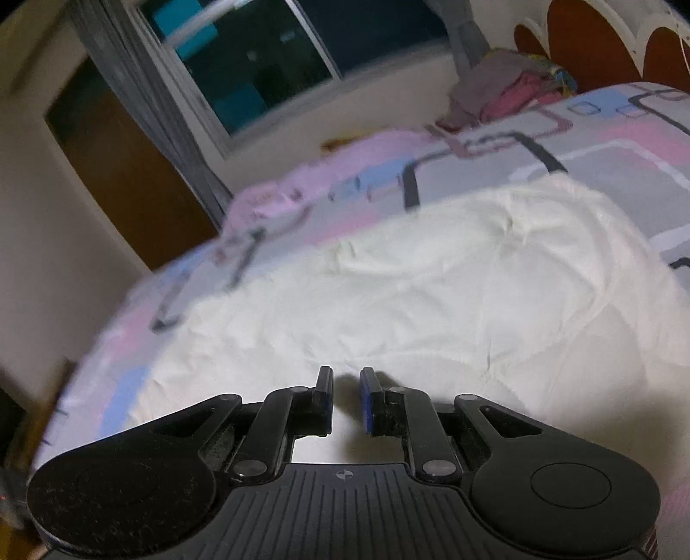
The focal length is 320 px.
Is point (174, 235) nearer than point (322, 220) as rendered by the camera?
No

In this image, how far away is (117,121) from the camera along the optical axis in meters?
1.55

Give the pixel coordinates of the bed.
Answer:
[497,173]

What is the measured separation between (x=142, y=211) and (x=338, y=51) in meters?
1.79

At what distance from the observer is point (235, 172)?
1.94 m

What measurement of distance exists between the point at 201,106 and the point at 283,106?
55.8 cm

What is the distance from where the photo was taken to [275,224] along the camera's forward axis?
68.2 centimetres

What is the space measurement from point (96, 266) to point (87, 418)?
211.0 cm

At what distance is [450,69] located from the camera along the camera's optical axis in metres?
1.49

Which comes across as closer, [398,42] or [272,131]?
[398,42]

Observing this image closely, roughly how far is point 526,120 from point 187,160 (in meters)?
1.91

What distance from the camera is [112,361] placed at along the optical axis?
0.60 metres

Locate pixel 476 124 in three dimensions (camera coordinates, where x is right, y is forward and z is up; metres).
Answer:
(0.593, 1.220, 0.787)

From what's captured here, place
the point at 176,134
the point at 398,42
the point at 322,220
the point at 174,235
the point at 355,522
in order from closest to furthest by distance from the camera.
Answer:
the point at 355,522 → the point at 322,220 → the point at 398,42 → the point at 176,134 → the point at 174,235

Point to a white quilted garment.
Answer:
(430, 279)

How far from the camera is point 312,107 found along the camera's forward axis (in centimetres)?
169.8

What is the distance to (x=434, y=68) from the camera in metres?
1.50

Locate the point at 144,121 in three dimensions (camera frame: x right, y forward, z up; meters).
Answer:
(-1.268, 1.503, 1.110)

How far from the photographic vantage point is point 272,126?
1776mm
